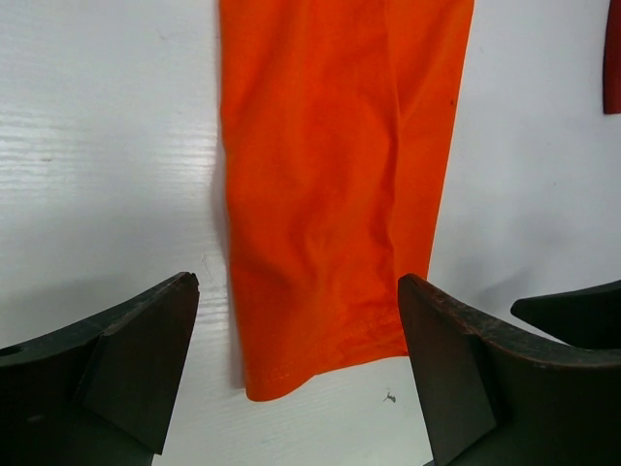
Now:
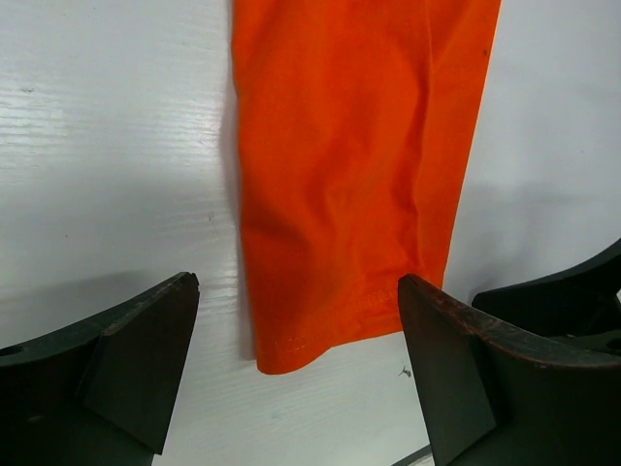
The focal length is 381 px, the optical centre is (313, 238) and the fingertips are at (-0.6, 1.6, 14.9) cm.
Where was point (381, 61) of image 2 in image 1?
[354, 117]
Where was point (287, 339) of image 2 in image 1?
[272, 369]
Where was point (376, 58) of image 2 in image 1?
[349, 115]
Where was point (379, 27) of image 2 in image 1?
[352, 88]
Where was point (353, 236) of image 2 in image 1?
[334, 272]
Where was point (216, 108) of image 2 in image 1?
[208, 164]
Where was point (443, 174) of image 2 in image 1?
[417, 212]
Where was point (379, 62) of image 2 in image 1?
[352, 119]
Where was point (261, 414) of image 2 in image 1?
[251, 439]
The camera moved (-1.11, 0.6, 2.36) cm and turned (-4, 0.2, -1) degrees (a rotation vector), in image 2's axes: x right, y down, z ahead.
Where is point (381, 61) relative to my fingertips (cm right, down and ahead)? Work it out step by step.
Match in image 1: (354, 117)
Lens distortion: small
Corrected for the turn = (354, 117) rotated by (4, -0.2, 1) degrees = (356, 88)
Disparity in y = 88 - 61 = 27 px
Pixels from centre = 88 - 238 = -150 px
Depth = (focal length * move down - pixels from centre * move ahead) / disparity = (381 * 0.6 - (-150) * 2.36) / 27 = (228.6 - (-354)) / 27 = 582.6 / 27 = 21.6 cm
Right of the camera = (x - centre x) * depth / focal length = (381 - 313) * 21.6 / 381 = 3.9 cm
Down from the camera = (y - centre y) * depth / focal length = (61 - 238) * 21.6 / 381 = -10.0 cm
From the fingertips = (right, down, depth) - fingertips = (3.9, -10.0, 21.6) - (-0.6, 1.6, 14.9) = (4.5, -11.6, 6.7) cm
Between the fingers? no
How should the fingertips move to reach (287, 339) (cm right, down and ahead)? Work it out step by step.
Match in image 1: (272, 369)
Lens distortion: small
Corrected for the turn = (272, 369) rotated by (4, -0.2, 1) degrees = (270, 339)
Disparity in x = 270 - 287 = -17 px
Pixels from centre = 270 - 313 = -43 px
Depth = (focal length * move right - pixels from centre * move ahead) / disparity = (381 * (-1.11) - (-43) * 2.36) / (-17) = (-422.91 - (-101.48)) / (-17) = -321.43 / (-17) = 18.9 cm
Right of the camera = (x - centre x) * depth / focal length = (287 - 313) * 18.9 / 381 = -1.3 cm
Down from the camera = (y - centre y) * depth / focal length = (339 - 238) * 18.9 / 381 = 5.0 cm
From the fingertips = (right, down, depth) - fingertips = (-1.3, 5.0, 18.9) - (-0.6, 1.6, 14.9) = (-0.7, 3.4, 4.0) cm
Between the fingers? no
